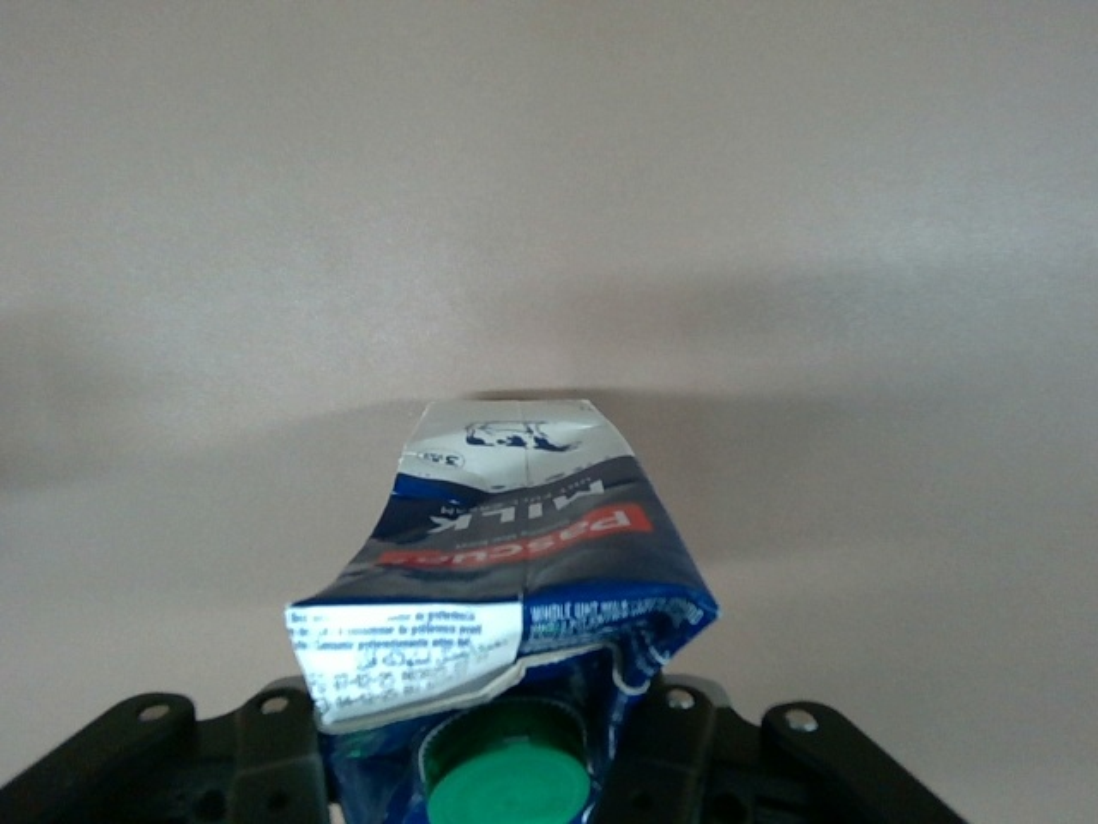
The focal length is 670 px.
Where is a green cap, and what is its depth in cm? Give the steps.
Location: (501, 763)
Edges: (421, 761), (584, 761)
Apparent size = 584 − 421 = 163 px
Real size ≈ 2.7 cm
Distance from the camera = focal length × real size ÷ apparent size = 670 × 2.7 ÷ 163 = 11.1 cm
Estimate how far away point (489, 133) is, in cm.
30.9
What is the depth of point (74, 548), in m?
0.334
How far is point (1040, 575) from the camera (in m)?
0.350
